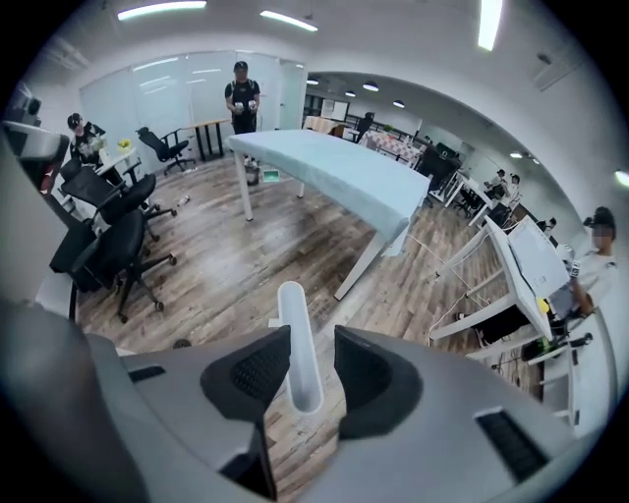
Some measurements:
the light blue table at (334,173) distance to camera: 516 millimeters
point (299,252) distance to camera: 1203 millimeters
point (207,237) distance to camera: 1156 millimeters
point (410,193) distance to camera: 548 millimeters
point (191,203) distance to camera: 1394 millimeters
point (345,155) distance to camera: 712 millimeters
